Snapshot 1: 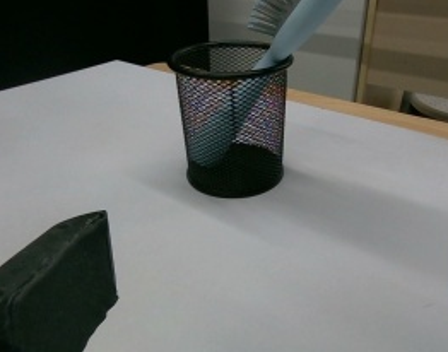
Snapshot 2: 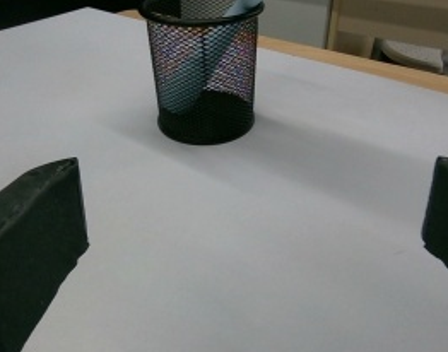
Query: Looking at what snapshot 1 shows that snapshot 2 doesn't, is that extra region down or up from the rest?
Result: up
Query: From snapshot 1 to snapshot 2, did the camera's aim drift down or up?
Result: down
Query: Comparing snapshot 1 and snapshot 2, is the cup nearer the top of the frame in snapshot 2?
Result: yes
